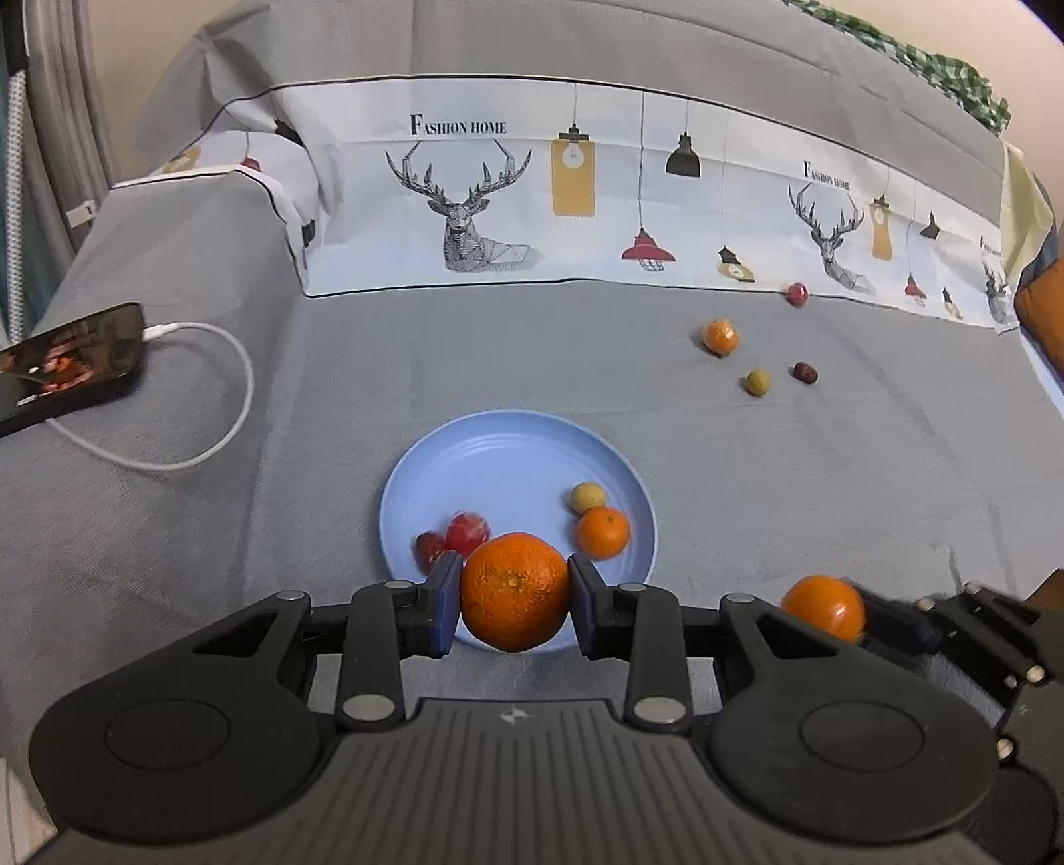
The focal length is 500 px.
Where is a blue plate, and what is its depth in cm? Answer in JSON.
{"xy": [511, 466], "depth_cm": 39.2}
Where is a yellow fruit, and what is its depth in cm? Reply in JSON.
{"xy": [585, 497], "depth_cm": 36.5}
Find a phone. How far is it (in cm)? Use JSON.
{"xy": [112, 355], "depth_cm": 21.1}
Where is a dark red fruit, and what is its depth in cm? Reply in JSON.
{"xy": [467, 529], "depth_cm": 33.0}
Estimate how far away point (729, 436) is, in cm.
44.8
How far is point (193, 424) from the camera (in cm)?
25.1
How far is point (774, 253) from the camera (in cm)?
66.7
